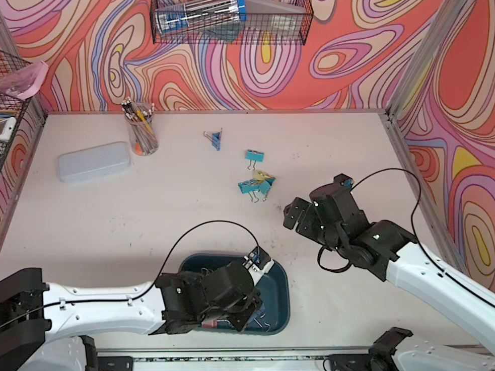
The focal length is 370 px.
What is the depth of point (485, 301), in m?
0.459
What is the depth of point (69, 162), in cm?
108.0
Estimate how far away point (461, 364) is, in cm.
53.7
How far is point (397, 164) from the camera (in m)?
1.102
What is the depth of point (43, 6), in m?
0.977
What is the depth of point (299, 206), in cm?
75.2
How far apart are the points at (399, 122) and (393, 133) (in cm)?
7.1
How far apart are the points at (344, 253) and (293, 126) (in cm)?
63.6
